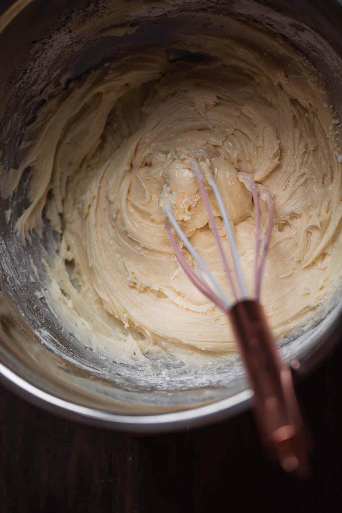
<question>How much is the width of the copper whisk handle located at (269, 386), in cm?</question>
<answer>roughly 2.3 cm</answer>
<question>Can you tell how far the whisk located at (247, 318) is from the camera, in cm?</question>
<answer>Around 40.6 cm.</answer>
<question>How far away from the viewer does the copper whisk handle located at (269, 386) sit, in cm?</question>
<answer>37.6 cm from the camera.</answer>
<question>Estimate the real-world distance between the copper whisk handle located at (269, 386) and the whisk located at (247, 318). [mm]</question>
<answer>Around 49 mm.</answer>
